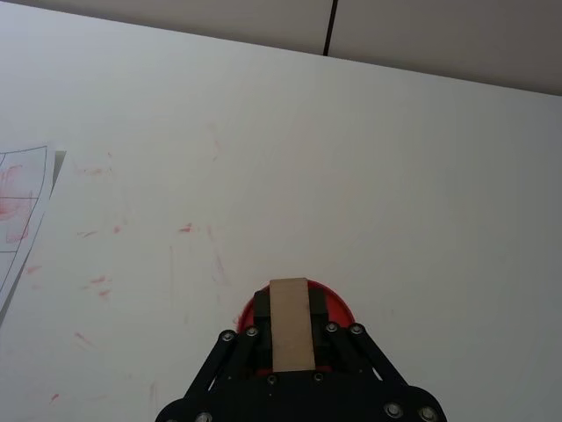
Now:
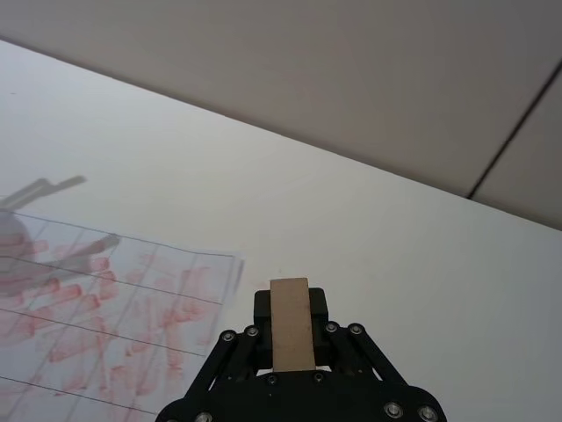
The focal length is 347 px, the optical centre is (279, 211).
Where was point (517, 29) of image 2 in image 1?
out of view
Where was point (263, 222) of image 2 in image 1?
[89, 111]
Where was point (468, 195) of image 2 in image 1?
[320, 53]
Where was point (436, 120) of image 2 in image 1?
out of view
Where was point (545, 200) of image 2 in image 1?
[389, 41]
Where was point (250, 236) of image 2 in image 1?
[73, 126]
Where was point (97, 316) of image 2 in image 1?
out of view
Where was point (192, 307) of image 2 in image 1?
[0, 207]
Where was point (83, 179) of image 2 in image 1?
out of view
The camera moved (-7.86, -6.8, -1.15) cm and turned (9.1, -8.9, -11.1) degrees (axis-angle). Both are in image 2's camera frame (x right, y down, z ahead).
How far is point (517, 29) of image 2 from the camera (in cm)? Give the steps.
Match in image 1: out of view, so can't triangulate
Depth ≈ 24.8 cm
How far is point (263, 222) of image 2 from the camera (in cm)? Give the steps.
Match in image 1: (89, 111)
Lens distortion: small
Corrected for the turn = (89, 111) rotated by (-9.1, 8.9, 11.1) degrees = (174, 147)
Disparity in x = 174 - 263 = -89 px
Pixels from centre = 174 - 279 = -105 px
Depth = (focal length × move right - pixels from centre × move ahead) / disparity = (347 × (-7.86) - (-105) × (-1.15)) / (-89) = (-2727.42 - 120.75) / (-89) = -2848.17 / (-89) = 32.0 cm
